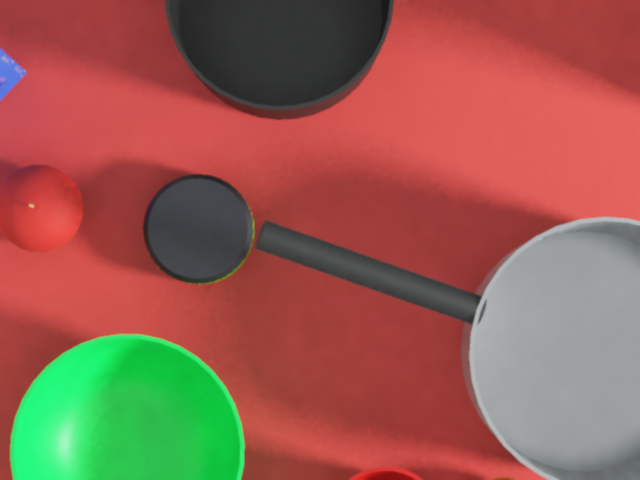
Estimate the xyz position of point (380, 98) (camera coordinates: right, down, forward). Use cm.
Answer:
(4.8, -11.2, 145.5)

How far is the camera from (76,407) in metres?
1.433

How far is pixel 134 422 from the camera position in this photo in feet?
4.726

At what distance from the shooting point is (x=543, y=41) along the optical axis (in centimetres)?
145.7

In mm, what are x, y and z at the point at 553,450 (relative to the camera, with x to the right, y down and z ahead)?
(183, 165, 1441)

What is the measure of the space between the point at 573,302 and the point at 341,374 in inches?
7.51

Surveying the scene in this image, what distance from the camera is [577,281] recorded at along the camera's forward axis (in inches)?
56.93

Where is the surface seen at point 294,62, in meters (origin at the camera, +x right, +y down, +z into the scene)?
(-0.020, -0.140, 1.452)

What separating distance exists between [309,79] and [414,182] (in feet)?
0.381

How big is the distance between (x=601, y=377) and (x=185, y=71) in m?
0.407

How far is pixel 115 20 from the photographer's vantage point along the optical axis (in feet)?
4.778

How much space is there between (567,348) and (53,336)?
1.325 feet

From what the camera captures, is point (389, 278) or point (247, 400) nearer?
point (389, 278)

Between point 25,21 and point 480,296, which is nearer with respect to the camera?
point 480,296

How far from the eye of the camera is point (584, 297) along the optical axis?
1.445 meters

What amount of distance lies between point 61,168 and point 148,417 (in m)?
0.208

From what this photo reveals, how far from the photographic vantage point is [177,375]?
142.4 cm

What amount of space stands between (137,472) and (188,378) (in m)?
0.088

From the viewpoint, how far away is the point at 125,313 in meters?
1.448

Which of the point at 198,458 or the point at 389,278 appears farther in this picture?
the point at 198,458

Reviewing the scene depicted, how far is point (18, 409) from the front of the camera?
1445mm
